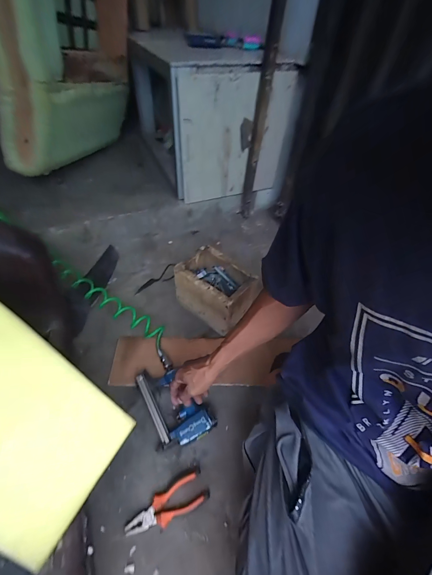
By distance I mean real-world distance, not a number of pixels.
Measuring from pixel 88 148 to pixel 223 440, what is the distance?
3.987ft

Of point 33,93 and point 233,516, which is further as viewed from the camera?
point 33,93

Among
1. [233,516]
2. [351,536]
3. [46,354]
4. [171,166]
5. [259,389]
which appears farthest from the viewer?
[171,166]

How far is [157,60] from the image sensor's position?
0.699 m

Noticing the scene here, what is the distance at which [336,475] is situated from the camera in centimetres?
36.2

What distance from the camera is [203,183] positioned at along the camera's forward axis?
98.8 centimetres

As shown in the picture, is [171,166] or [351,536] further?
[171,166]

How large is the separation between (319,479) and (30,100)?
3.865ft

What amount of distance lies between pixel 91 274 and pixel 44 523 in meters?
0.666

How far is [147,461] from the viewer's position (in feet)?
1.884

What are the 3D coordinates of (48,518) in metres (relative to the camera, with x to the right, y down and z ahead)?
(-0.235, 0.324, 0.367)

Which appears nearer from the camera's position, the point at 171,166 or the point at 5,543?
the point at 5,543

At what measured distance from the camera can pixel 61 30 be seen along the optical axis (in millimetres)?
793

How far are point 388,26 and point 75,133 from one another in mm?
1031

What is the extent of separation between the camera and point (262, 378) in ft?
2.257

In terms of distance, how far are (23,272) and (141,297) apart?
1.236 feet

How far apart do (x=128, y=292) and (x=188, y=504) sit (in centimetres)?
59.6

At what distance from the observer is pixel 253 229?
1.110 m

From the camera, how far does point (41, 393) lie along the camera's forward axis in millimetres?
415

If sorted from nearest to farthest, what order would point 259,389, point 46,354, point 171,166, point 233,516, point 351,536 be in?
1. point 351,536
2. point 46,354
3. point 233,516
4. point 259,389
5. point 171,166

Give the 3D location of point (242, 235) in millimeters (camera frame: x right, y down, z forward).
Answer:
(113, -220, 1099)

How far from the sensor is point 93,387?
0.457 m

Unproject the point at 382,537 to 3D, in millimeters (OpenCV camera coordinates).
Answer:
(214, 322, 336)
